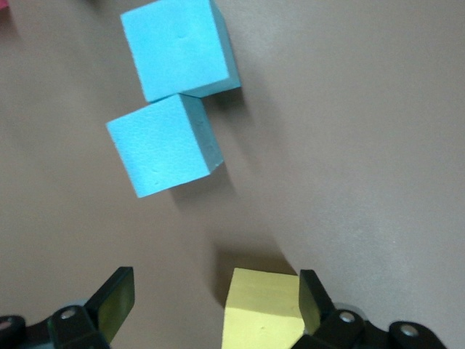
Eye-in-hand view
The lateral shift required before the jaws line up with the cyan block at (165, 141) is 38 mm left.
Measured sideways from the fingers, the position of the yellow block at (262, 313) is 32 mm right.
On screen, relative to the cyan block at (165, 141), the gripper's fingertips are lower.
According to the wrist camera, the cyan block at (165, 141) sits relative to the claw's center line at 84 mm up.
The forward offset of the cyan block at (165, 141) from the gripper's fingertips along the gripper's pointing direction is 40 mm.
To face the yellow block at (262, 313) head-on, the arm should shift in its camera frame down.
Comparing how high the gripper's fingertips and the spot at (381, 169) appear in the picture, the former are lower.
